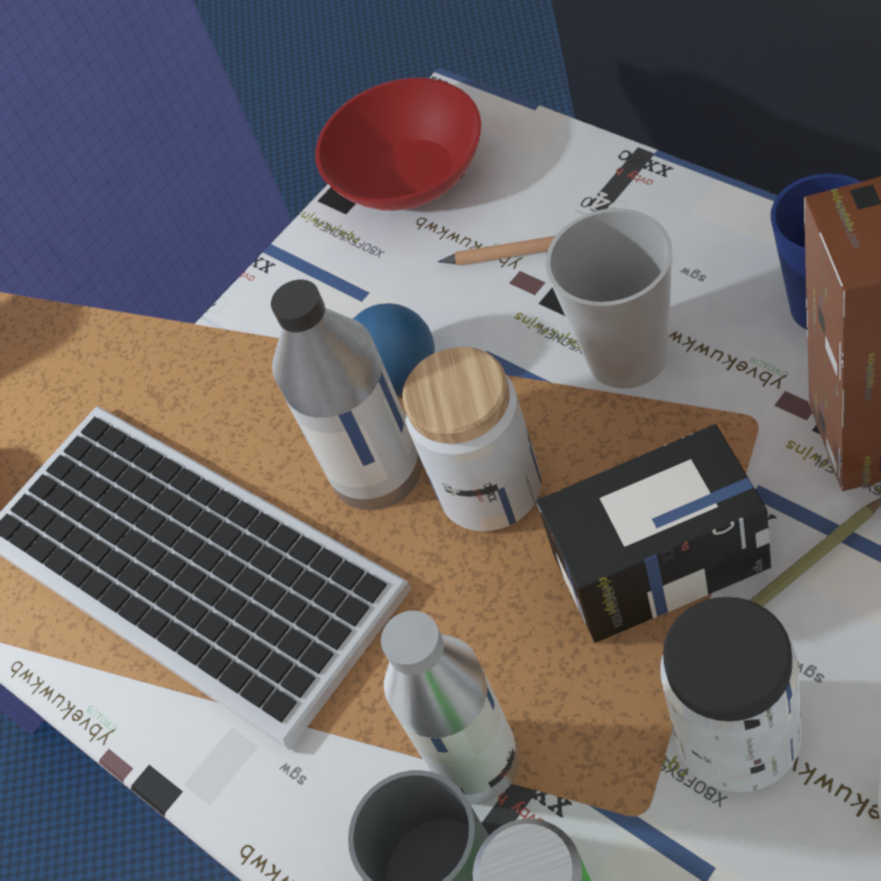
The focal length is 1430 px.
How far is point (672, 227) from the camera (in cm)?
105.8
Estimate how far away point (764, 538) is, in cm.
85.3
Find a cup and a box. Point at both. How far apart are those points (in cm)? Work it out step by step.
Cup: pixel (612, 272), depth ≈ 97.7 cm
Box: pixel (657, 532), depth ≈ 83.4 cm
Offset in the image plane ≈ 16.9 cm
Depth offset = 97.7 − 83.4 = 14.3 cm
Straight-line distance = √(offset in the image plane² + depth offset²) = √(16.9² + 14.3²) = 22.1 cm
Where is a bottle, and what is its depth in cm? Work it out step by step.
Location: (343, 400)
Edges: (294, 416), (385, 371)
Span in pixels = √((385 − 294)² + (416 − 371)²) = 102 px
Physical span ≈ 6.3 cm
Distance from the camera = focal length × physical span ÷ span in pixels = 1430 × 6.3 ÷ 102 = 88.3 cm
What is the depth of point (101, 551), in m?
0.987
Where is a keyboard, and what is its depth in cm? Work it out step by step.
Location: (199, 573)
Edges: (139, 648), (246, 490)
Span in pixels = √((246 − 139)² + (648 − 490)²) = 191 px
Physical span ≈ 13.1 cm
Distance from the camera = focal length × physical span ÷ span in pixels = 1430 × 13.1 ÷ 191 = 98.1 cm
